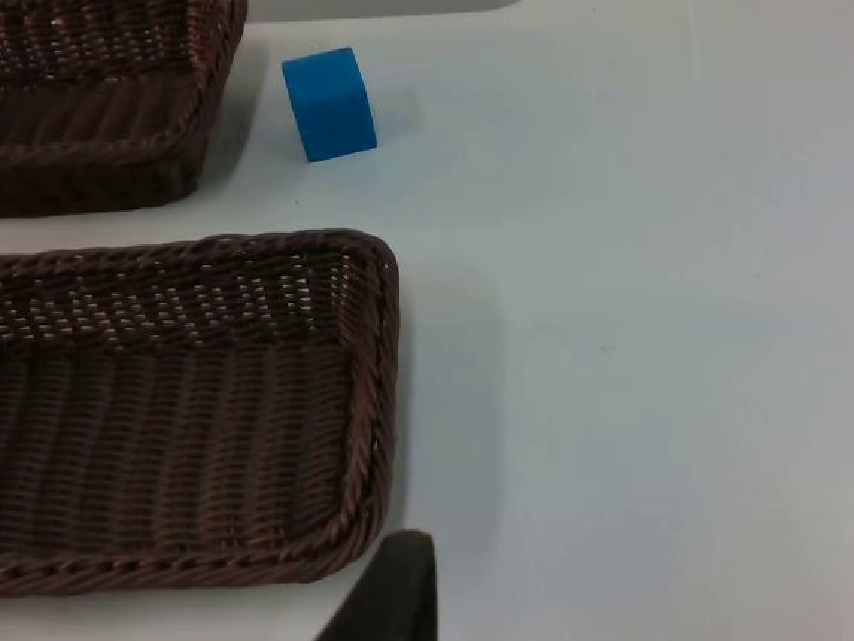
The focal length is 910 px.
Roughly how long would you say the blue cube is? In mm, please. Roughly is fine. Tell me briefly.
I'd put the blue cube at 66 millimetres.
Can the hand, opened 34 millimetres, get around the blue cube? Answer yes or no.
no
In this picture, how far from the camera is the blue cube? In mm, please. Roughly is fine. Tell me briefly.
Looks like 588 millimetres.
